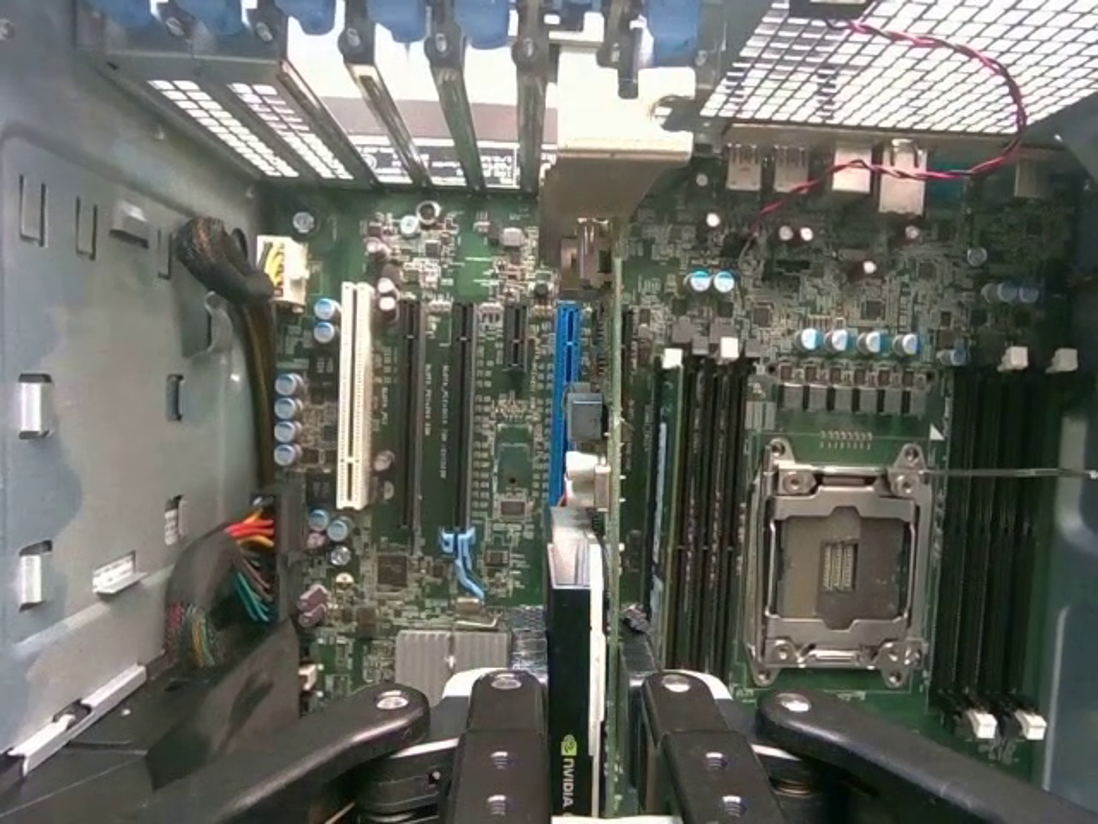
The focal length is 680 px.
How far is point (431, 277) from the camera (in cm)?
26.7
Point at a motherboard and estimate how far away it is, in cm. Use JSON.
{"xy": [826, 364], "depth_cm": 27.2}
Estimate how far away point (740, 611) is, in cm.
27.5
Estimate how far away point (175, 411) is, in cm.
21.1
